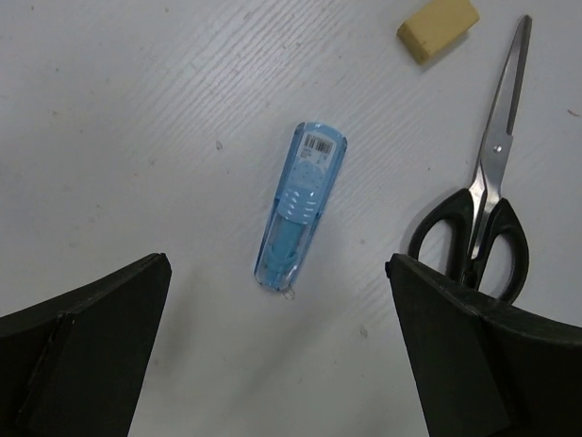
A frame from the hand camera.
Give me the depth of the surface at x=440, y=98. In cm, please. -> 19.3
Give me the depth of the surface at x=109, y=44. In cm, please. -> 18.3
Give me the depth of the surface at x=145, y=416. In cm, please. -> 19.4
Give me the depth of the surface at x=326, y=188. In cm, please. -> 18.1
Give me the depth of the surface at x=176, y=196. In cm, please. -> 18.8
